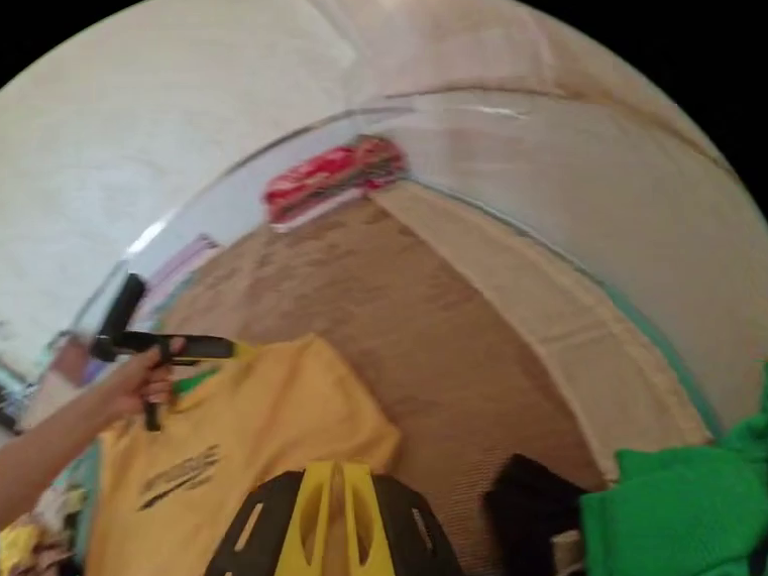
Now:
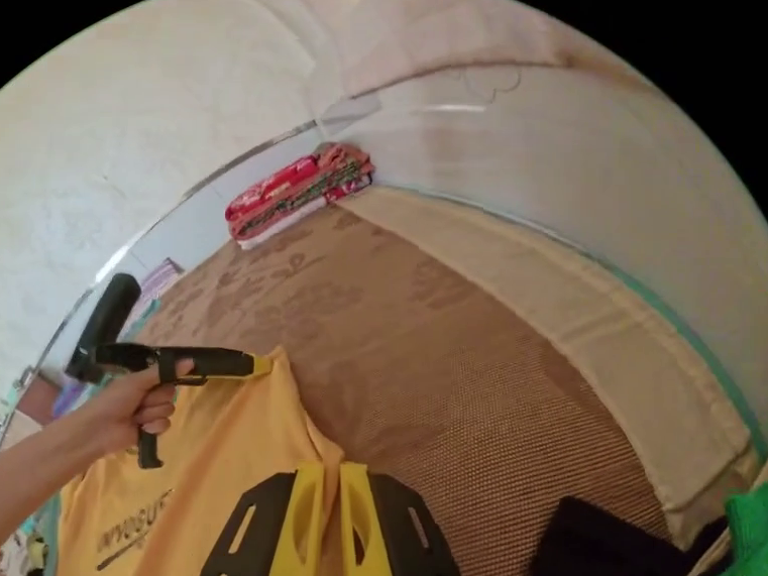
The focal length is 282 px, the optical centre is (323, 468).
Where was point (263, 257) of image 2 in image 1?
[300, 243]
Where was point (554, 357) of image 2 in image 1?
[531, 357]
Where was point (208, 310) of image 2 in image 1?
[248, 288]
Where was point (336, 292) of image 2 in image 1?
[365, 286]
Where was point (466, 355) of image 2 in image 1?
[462, 351]
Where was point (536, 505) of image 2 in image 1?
[496, 463]
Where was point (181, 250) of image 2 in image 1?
[220, 226]
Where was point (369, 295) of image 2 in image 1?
[393, 292]
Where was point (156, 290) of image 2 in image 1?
[193, 262]
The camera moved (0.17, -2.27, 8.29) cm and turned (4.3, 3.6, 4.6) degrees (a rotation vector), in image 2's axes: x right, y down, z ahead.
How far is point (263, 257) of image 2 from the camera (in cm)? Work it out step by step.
Same point in image 1: (300, 243)
Lens distortion: too large to triangulate
Depth by eye ≈ 70.1 cm
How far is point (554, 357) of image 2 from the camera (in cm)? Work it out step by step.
Same point in image 1: (531, 357)
Lens distortion: too large to triangulate
Depth by eye ≈ 18.4 cm
